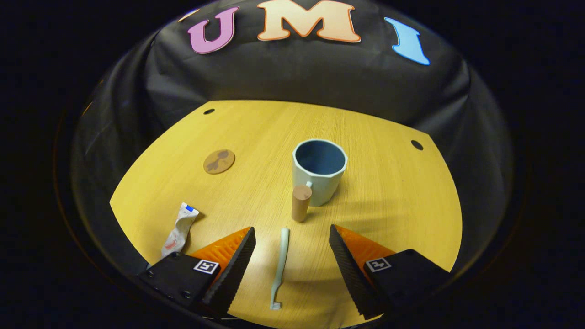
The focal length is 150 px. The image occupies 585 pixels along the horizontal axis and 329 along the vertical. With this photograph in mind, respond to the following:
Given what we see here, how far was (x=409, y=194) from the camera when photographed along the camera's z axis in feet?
0.845

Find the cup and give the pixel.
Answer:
[319, 171]

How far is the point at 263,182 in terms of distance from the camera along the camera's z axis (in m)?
0.290

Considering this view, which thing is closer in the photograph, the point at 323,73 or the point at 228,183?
the point at 228,183

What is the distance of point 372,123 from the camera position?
469 mm

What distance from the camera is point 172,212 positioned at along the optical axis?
0.729ft

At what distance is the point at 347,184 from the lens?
0.287m

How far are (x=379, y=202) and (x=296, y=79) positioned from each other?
1.734 feet

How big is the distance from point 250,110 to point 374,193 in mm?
534

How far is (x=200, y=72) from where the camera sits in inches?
16.82

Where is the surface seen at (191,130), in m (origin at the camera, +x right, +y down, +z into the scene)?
(-0.387, -0.165, 0.442)

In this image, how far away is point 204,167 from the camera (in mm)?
309

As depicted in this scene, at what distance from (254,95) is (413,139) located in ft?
2.266

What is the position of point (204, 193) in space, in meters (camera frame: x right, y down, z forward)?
(-0.188, 0.061, 0.265)

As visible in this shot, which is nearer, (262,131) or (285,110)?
(262,131)

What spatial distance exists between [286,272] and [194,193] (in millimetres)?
254

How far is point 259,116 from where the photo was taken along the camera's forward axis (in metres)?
0.484

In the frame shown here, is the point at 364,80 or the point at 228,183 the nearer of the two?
the point at 228,183
